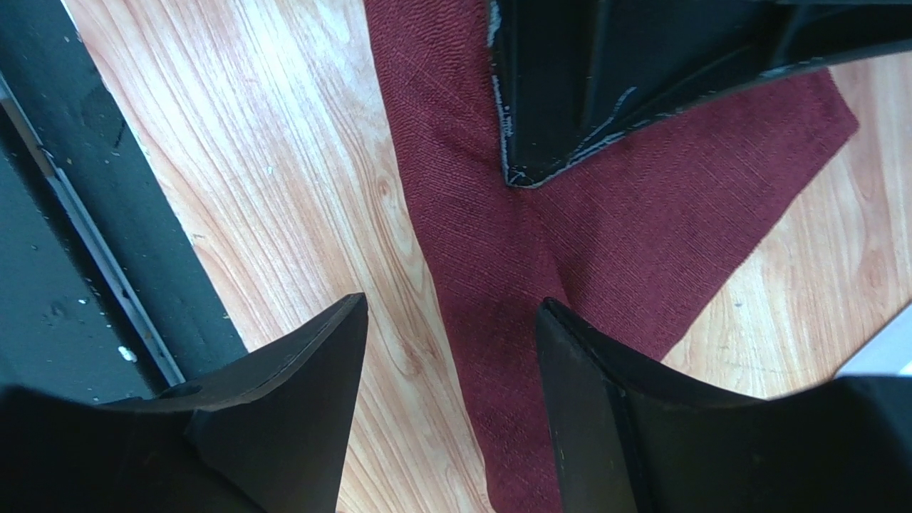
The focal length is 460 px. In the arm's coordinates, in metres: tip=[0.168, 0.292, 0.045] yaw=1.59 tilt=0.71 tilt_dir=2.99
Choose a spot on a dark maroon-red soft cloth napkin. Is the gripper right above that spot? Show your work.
Dark maroon-red soft cloth napkin: pixel (625, 241)
Spot straight below the gripper: (440, 288)
Error right in the image: about 0.076 m
Error up in the image: about 0.015 m
Image right, in the arm's axes = (cos(yaw), sin(yaw)) = (cos(1.59), sin(1.59)) = (-0.019, 1.000)
Image up, in the arm's axes = (-sin(yaw), cos(yaw)) = (-1.000, -0.019)
Move = error right * image right + error up * image up = 0.076 * (-0.019, 1.000) + 0.015 * (-1.000, -0.019) = (-0.016, 0.076) m
Target = tip + move = (0.168, 0.292) + (-0.016, 0.076) = (0.152, 0.368) m
Distance to move = sqrt((-0.016)^2 + 0.076^2) = 0.078 m
Lined up (within 0.02 m)? 0.078 >= 0.02, so no
